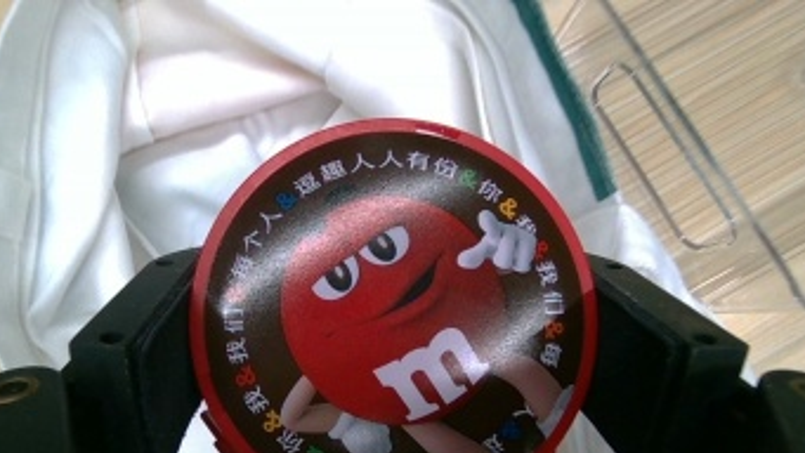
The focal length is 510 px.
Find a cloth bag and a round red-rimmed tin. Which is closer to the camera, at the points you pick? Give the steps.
Cloth bag: at (145, 95), depth ≈ 24.0 cm
Round red-rimmed tin: at (393, 305), depth ≈ 8.3 cm
Comparison: 8.3 < 24.0
Answer: round red-rimmed tin
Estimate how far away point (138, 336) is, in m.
0.071
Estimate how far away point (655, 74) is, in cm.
27.0
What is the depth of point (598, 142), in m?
0.169
